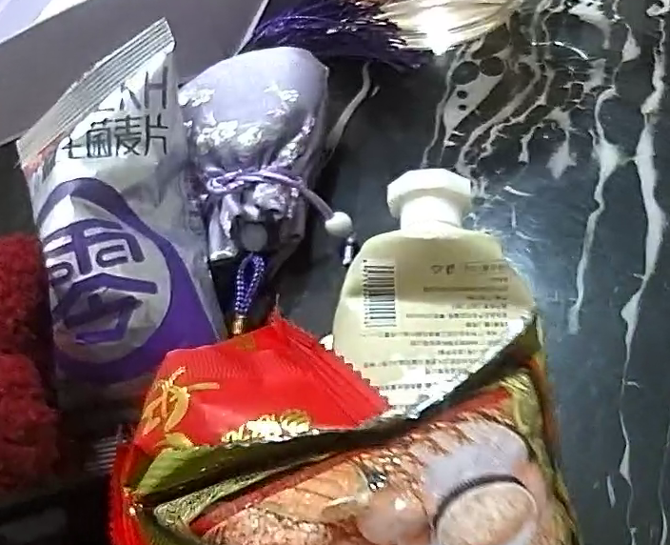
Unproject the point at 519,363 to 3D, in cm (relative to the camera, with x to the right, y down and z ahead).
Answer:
(3.8, 1.8, 11.5)

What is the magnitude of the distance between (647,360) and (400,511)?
8.2 centimetres

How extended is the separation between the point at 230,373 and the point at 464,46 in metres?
0.16

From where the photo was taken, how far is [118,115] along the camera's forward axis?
15.6cm

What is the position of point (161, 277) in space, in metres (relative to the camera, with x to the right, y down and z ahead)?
(-0.044, 0.000, 0.145)

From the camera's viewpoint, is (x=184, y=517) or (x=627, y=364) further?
(x=627, y=364)

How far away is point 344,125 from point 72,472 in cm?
14.1

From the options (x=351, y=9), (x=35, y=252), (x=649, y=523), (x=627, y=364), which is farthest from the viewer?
(x=351, y=9)

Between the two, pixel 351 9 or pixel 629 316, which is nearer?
pixel 629 316

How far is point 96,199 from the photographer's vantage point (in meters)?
0.14

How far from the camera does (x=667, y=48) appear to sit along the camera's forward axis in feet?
0.62

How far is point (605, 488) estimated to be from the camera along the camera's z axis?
0.381 feet

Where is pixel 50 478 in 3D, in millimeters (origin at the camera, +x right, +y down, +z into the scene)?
(-72, 46, 127)

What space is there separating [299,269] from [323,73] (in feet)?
0.21

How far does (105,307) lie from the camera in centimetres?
13.7

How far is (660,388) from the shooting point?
125 millimetres

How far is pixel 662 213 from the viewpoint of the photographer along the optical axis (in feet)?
0.49

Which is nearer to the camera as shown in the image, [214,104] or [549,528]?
[549,528]

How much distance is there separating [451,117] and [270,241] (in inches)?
2.97

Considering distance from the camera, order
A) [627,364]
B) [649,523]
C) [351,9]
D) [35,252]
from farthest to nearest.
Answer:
[351,9] → [35,252] → [627,364] → [649,523]

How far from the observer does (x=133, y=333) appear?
138 mm

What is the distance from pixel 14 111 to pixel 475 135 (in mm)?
234

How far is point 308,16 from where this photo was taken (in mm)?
217
